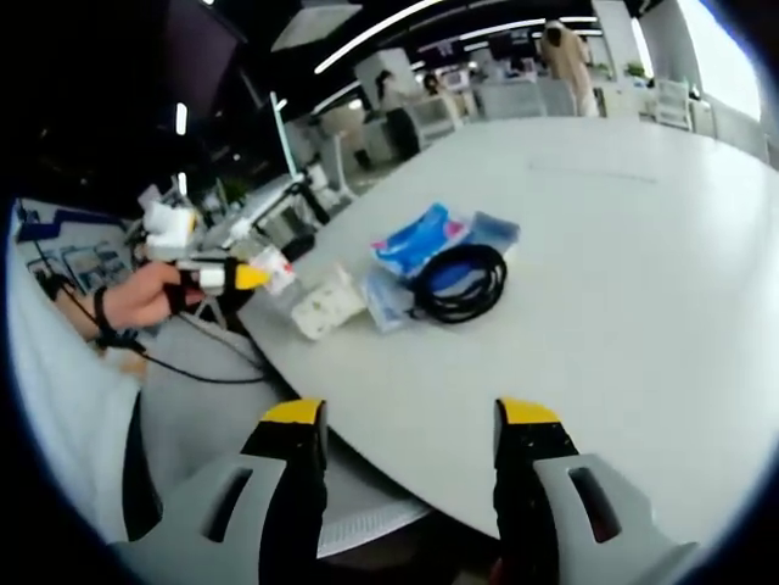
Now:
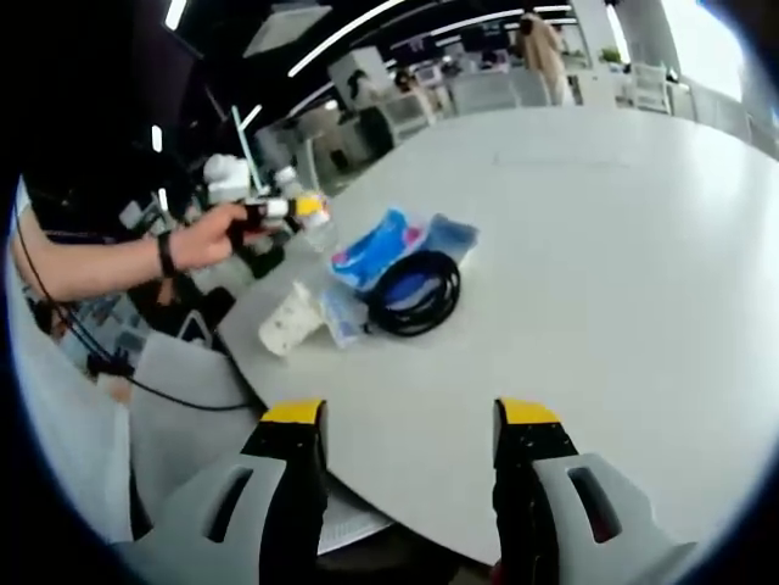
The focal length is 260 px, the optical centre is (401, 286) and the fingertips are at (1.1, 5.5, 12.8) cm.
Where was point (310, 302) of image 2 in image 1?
[353, 286]
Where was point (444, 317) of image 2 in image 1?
[489, 307]
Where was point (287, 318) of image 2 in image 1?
[327, 300]
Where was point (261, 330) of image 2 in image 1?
[295, 312]
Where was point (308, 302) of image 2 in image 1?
[350, 286]
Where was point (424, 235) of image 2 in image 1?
[466, 229]
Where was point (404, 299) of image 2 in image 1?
[450, 287]
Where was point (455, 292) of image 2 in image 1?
[500, 284]
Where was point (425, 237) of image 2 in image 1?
[467, 231]
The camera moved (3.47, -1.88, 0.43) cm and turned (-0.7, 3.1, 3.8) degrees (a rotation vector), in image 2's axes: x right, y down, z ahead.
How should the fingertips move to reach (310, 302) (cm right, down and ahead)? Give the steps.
Match in image 1: (353, 286)
Lens distortion: too large to triangulate
Depth ≈ 30.6 cm
Right of the camera ≈ -11.2 cm
Down from the camera ≈ 2.0 cm
From the fingertips = (right, down, depth) - fingertips = (-11.2, 2.0, 30.6) - (1.1, 5.5, 12.8) = (-12.3, -3.5, 17.8) cm
If I closed now, would that point be between the fingertips? no
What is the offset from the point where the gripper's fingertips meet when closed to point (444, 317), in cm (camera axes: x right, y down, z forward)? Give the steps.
Match in image 1: (489, 307)
Lens distortion: too large to triangulate
Depth ≈ 25.0 cm
Right of the camera = (x - centre x) × depth / focal length = (444 - 401) × 25.0 / 260 = 4.1 cm
Down from the camera = (y - centre y) × depth / focal length = (317 - 286) × 25.0 / 260 = 3.0 cm
From the fingertips = (right, down, depth) - fingertips = (4.1, 3.0, 25.0) - (1.1, 5.5, 12.8) = (3.0, -2.5, 12.2) cm
If I closed now, would that point be between the fingertips? no
